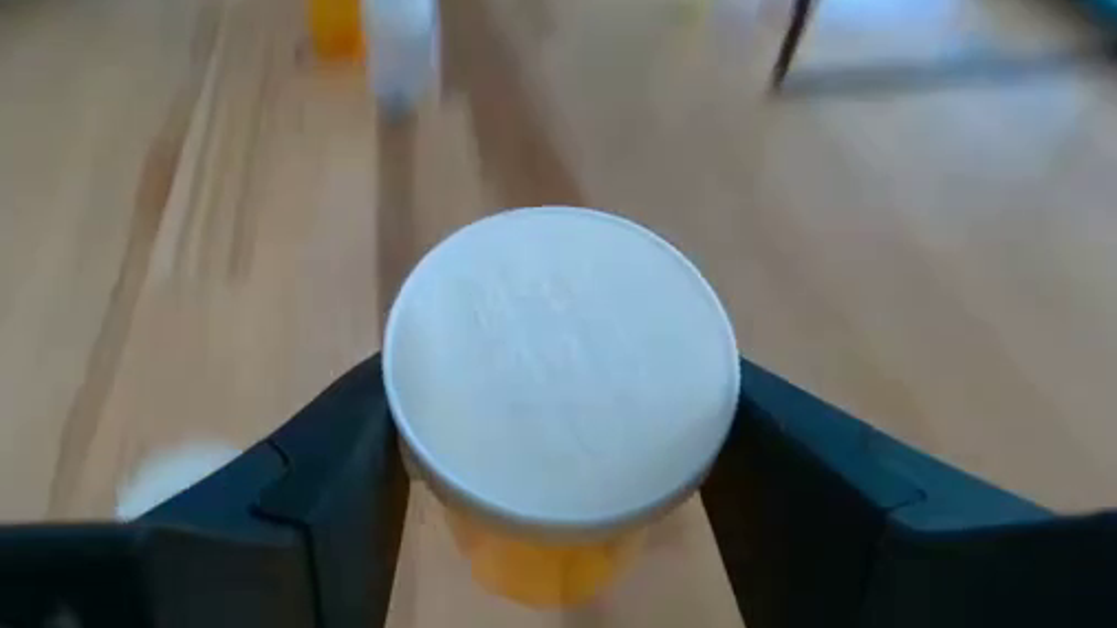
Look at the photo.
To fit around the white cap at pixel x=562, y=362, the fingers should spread 4 cm.
